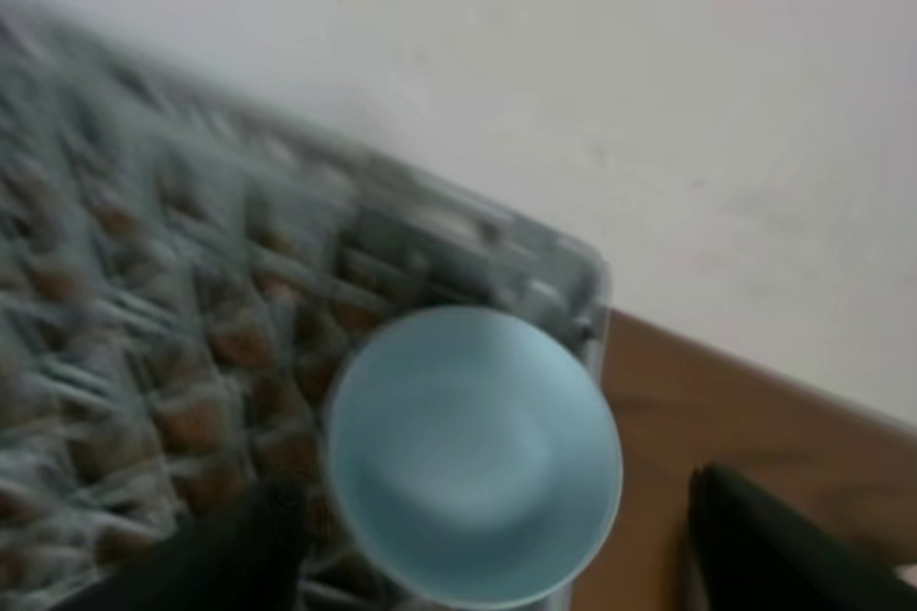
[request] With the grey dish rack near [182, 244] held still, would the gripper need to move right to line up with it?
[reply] No.
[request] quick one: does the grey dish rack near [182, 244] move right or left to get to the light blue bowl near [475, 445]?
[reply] right
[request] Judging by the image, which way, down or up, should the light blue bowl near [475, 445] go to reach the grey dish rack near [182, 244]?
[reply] up
